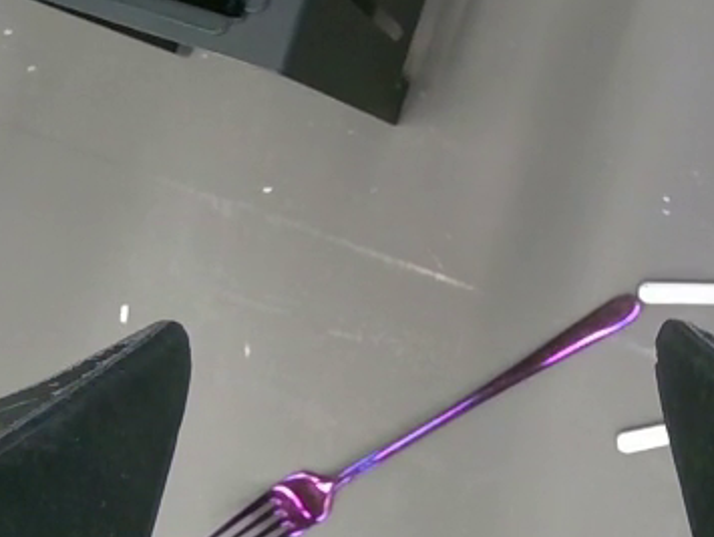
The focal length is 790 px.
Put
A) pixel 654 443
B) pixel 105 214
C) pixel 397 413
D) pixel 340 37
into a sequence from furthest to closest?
pixel 105 214 → pixel 397 413 → pixel 654 443 → pixel 340 37

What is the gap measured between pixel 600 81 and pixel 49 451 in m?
0.268

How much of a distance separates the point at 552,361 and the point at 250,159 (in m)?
0.157

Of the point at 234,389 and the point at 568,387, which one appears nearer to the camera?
the point at 568,387

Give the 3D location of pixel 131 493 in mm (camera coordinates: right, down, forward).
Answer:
(-34, 34, 126)

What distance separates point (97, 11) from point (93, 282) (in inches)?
7.11

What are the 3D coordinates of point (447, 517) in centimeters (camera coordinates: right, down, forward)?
(3.9, 10.7, 34.0)

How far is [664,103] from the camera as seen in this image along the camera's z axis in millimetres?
303

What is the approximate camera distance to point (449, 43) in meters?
0.325

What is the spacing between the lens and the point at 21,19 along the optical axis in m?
0.379

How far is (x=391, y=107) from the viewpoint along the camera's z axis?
12.40 inches

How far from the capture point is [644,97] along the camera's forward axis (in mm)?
305

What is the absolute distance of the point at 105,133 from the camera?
14.60 inches

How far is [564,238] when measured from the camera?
0.318 metres

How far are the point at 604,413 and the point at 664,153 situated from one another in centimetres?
10.9

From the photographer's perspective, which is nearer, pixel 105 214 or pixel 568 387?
pixel 568 387

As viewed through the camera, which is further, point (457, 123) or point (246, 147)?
point (246, 147)

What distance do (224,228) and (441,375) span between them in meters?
0.116

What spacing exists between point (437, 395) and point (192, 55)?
0.607ft

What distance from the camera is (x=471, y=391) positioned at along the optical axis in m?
0.333

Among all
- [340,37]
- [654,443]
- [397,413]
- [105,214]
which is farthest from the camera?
[105,214]

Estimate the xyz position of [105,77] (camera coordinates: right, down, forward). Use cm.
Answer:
(-11.4, -8.8, 36.9)

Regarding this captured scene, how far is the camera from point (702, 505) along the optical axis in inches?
4.77
